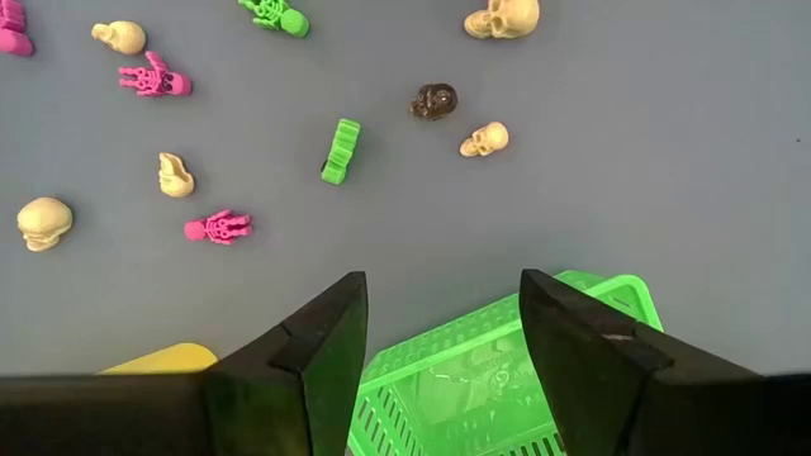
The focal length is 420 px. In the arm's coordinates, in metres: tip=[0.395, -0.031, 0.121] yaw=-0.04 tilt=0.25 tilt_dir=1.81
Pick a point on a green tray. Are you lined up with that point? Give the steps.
Green tray: pixel (451, 400)
Spot straight below the gripper: (437, 232)
Offset right in the image: about 0.010 m
Offset up in the image: about -0.103 m
Image right, in the arm's axes = (cos(yaw), sin(yaw)) = (cos(-0.04), sin(-0.04)) = (0.999, -0.040)
Image up, in the arm's axes = (-sin(yaw), cos(yaw)) = (0.040, 0.999)
Move = offset right * image right + offset up * image up = 0.010 * (0.999, -0.040) + (-0.103) * (0.040, 0.999) = (0.006, -0.103) m
New position = tip + move = (0.395, -0.031) + (0.006, -0.103) = (0.401, -0.134) m
Length of the move = sqrt(0.006^2 + (-0.103)^2) = 0.103 m
Lined up (within 0.02 m)? 0.103 >= 0.02, so no
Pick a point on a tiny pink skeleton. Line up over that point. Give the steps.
Tiny pink skeleton: pixel (223, 227)
Spot straight below the gripper: (437, 232)
Offset right in the image: about -0.117 m
Offset up in the image: about 0.003 m
Image right, in the arm's axes = (cos(yaw), sin(yaw)) = (cos(-0.04), sin(-0.04)) = (0.999, -0.040)
Image up, in the arm's axes = (-sin(yaw), cos(yaw)) = (0.040, 0.999)
Move = offset right * image right + offset up * image up = -0.117 * (0.999, -0.040) + 0.003 * (0.040, 0.999) = (-0.117, 0.008) m
New position = tip + move = (0.395, -0.031) + (-0.117, 0.008) = (0.278, -0.023) m
Length of the move = sqrt((-0.117)^2 + 0.008^2) = 0.117 m
Lined up to begin with (within 0.02 m)? 0.117 >= 0.02, so no
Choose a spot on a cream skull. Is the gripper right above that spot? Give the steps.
Cream skull: pixel (483, 24)
Spot straight below the gripper: (437, 232)
Offset right in the image: about 0.021 m
Offset up in the image: about 0.105 m
Image right, in the arm's axes = (cos(yaw), sin(yaw)) = (cos(-0.04), sin(-0.04)) = (0.999, -0.040)
Image up, in the arm's axes = (-sin(yaw), cos(yaw)) = (0.040, 0.999)
Move = offset right * image right + offset up * image up = 0.021 * (0.999, -0.040) + 0.105 * (0.040, 0.999) = (0.025, 0.104) m
New position = tip + move = (0.395, -0.031) + (0.025, 0.104) = (0.420, 0.073) m
Length of the move = sqrt(0.025^2 + 0.104^2) = 0.107 m
Lined up (within 0.02 m)? 0.107 >= 0.02, so no
